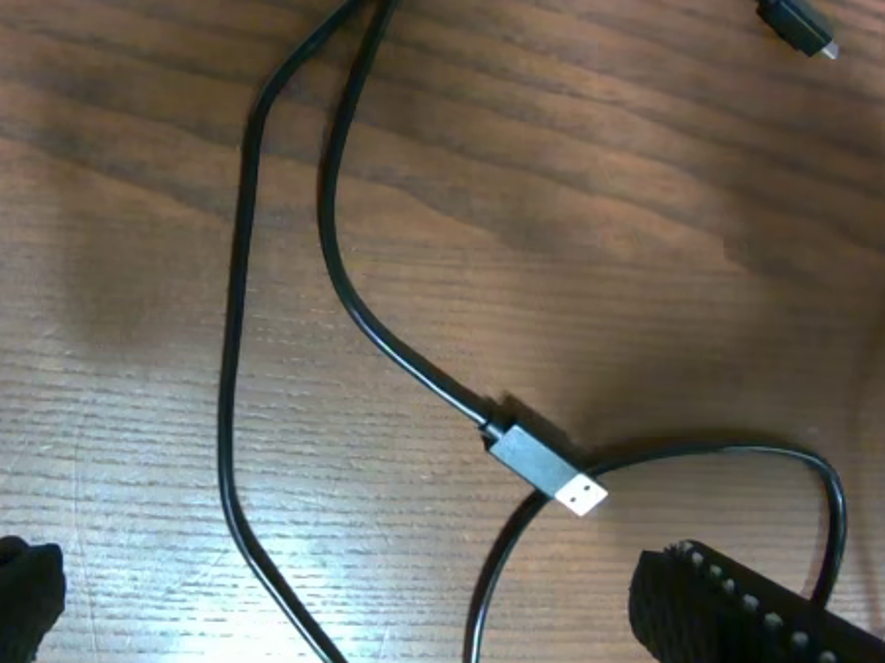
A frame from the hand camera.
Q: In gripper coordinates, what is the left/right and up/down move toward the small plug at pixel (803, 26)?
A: right 0.140 m, up 0.076 m
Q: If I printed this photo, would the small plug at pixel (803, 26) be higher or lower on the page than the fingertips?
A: higher
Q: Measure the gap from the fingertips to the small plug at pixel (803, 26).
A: around 0.218 m
